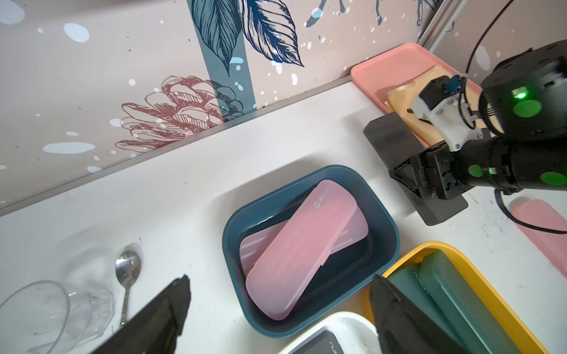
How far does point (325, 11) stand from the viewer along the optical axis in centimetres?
42.9

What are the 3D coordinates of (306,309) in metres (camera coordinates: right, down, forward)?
(0.037, 0.180, 0.279)

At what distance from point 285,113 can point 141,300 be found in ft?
1.40

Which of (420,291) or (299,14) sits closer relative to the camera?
(420,291)

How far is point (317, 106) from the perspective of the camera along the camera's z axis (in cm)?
49.4

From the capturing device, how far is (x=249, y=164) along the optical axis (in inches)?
16.31

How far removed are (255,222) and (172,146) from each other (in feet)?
0.84

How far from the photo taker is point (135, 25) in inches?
11.54

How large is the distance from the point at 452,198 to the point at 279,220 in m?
0.25

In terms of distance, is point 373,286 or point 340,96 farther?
point 340,96

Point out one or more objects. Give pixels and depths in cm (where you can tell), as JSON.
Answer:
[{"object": "clear glass", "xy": [46, 313]}, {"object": "metal spoon", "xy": [127, 269], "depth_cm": 30.2}]

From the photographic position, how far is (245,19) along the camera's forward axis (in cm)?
36.3

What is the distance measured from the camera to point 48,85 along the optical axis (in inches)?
11.53

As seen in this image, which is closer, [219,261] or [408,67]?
[219,261]

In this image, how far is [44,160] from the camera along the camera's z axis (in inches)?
14.15

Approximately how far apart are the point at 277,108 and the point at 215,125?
15.8cm

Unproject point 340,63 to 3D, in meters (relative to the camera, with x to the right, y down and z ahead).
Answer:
(0.168, -0.283, 0.549)

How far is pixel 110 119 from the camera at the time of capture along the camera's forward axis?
0.37m
